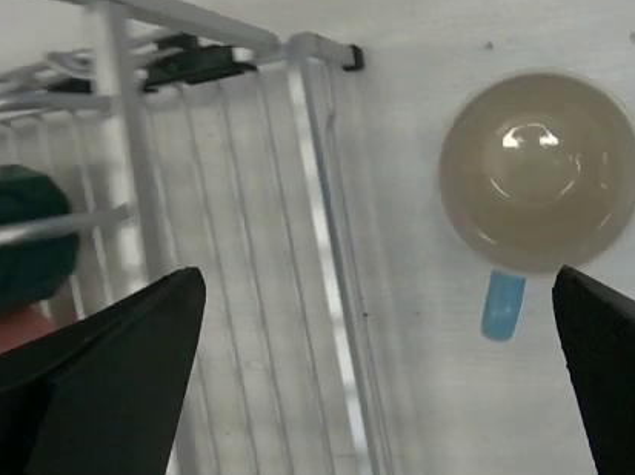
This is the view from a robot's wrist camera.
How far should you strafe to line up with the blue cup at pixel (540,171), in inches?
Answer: 2.6 right
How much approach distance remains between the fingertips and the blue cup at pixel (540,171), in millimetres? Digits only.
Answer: 77
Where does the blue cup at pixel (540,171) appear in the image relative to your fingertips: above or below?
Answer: above
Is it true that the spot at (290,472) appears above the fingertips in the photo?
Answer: no
